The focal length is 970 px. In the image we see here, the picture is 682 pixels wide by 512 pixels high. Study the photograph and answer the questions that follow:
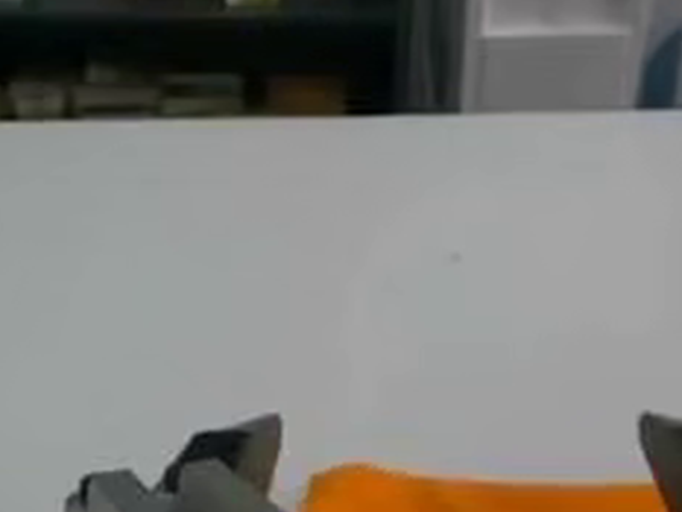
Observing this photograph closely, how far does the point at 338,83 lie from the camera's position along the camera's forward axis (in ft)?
5.69

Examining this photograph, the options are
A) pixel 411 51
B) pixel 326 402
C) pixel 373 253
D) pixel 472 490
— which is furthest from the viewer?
pixel 411 51

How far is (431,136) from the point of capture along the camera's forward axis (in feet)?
1.49

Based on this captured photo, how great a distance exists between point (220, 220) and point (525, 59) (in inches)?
43.65

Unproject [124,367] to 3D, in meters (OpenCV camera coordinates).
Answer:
(-0.071, 0.036, 0.328)

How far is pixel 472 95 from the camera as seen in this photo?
144.0 centimetres

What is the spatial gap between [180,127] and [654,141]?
8.88 inches

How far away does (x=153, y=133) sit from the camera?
459 millimetres

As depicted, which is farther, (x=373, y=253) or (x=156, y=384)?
(x=373, y=253)

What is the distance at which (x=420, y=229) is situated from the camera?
391 mm

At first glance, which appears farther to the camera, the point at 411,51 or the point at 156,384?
the point at 411,51

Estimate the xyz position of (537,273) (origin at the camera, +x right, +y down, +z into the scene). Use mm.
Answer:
(76, 7, 366)

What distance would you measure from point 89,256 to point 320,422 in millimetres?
126

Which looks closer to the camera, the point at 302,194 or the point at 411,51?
the point at 302,194

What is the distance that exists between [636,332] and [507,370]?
0.05 m

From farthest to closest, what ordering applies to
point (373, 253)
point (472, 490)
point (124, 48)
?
point (124, 48), point (373, 253), point (472, 490)

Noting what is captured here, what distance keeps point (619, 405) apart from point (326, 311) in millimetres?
107

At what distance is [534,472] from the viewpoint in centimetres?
28.7

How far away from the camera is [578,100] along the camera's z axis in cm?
146.7

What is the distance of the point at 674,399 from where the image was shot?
0.31 meters

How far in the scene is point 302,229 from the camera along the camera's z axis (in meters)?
0.39

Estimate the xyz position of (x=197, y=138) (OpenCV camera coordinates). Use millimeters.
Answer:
(-65, -55, 453)

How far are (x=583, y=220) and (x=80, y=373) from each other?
0.676ft
